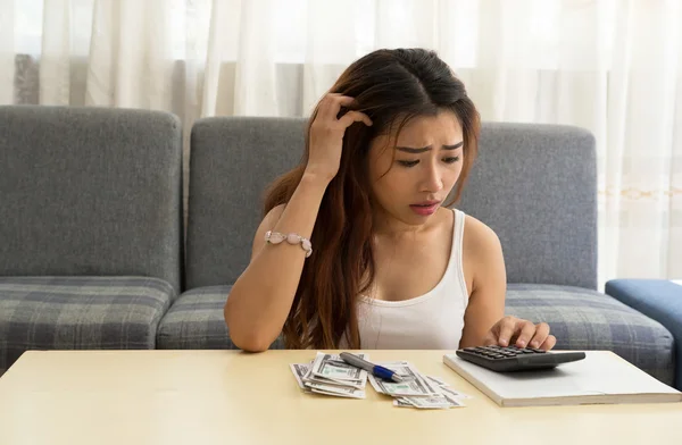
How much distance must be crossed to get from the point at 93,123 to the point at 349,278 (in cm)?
154

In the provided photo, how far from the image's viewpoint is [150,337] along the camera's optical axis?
7.30 feet

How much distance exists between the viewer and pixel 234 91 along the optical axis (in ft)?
10.4

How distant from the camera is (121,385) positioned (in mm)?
1191

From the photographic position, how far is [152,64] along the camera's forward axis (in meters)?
3.13

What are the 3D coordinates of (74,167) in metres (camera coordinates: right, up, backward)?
(-0.86, 0.18, -2.82)

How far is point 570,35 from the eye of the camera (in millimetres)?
3289

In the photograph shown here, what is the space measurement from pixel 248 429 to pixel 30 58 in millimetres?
2525

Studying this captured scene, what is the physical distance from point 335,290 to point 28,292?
3.94ft

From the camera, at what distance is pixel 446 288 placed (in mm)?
1637

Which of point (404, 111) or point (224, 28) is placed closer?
point (404, 111)

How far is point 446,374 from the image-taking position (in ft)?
4.21

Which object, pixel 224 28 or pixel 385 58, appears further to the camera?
pixel 224 28

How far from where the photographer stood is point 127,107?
3.09 metres

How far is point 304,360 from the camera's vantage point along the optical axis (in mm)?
1330

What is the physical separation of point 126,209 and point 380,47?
1.11 metres

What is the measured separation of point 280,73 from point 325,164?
1752 millimetres

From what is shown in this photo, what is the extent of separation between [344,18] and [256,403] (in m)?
2.30

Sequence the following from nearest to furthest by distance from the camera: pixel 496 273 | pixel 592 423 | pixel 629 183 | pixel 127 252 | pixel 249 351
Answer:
pixel 592 423 < pixel 249 351 < pixel 496 273 < pixel 127 252 < pixel 629 183

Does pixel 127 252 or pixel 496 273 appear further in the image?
pixel 127 252

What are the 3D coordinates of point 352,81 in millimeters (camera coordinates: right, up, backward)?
(22, 265, -1633)

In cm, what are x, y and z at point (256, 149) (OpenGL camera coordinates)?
(-28, 24, -287)

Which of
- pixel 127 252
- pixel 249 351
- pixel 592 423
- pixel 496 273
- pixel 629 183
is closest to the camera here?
pixel 592 423
